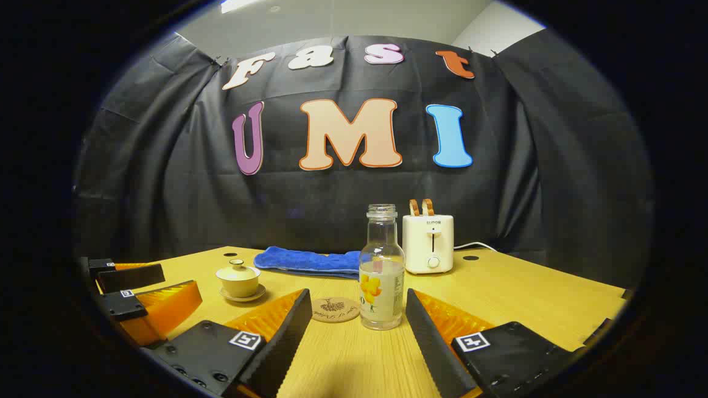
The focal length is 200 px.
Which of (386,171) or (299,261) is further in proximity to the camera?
(386,171)

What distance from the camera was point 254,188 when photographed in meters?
0.73

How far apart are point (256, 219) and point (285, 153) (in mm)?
331

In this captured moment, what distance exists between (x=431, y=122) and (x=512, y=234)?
638 mm

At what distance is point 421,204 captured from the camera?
0.66 metres

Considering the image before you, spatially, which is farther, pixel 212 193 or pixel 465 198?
pixel 212 193

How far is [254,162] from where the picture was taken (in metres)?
0.69

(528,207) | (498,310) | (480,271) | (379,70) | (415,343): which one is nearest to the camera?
(415,343)

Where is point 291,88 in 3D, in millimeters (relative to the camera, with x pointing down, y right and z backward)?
(-561, -283, -705)

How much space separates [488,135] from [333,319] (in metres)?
0.87

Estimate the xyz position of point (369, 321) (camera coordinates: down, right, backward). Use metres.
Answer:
(0.197, 0.020, -0.225)

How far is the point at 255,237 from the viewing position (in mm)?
745

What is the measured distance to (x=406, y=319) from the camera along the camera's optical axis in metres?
0.24

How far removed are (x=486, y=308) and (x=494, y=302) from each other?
0.03m

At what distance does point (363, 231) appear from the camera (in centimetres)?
69.0

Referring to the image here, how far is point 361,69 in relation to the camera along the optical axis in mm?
695

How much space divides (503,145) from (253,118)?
1011 millimetres

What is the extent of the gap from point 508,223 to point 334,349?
811mm

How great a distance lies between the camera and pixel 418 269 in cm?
44.9

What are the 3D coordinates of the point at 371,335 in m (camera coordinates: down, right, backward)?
(0.217, 0.022, -0.208)

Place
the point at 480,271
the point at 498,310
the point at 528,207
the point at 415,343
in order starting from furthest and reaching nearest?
the point at 528,207 > the point at 480,271 > the point at 498,310 > the point at 415,343

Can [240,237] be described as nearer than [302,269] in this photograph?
No

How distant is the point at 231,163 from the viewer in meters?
0.75
